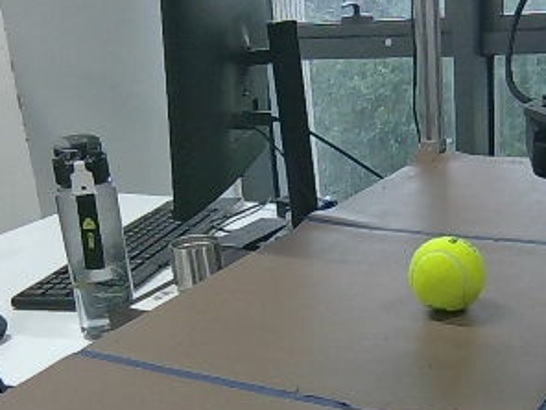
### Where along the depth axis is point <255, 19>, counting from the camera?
~4 feet

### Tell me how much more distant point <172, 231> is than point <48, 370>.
~2 feet

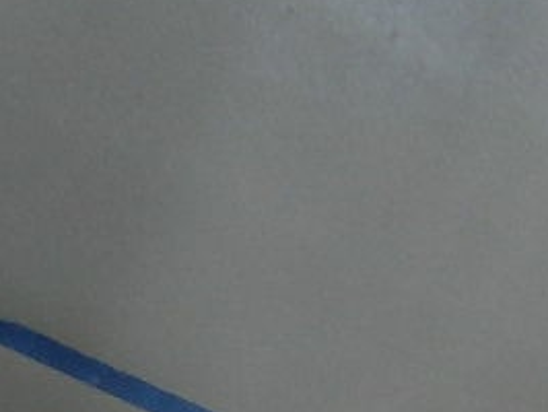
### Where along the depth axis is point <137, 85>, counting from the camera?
~1 foot

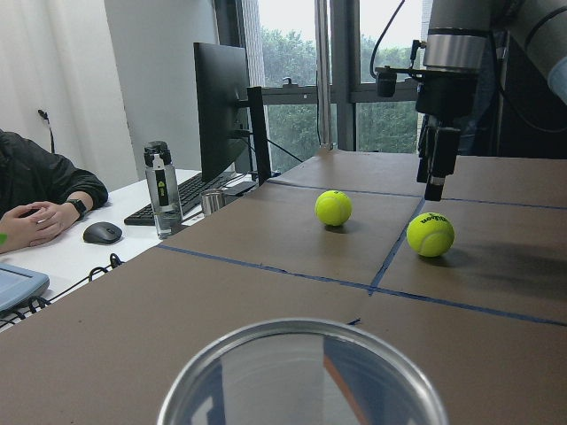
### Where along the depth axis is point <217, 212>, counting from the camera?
~3 feet

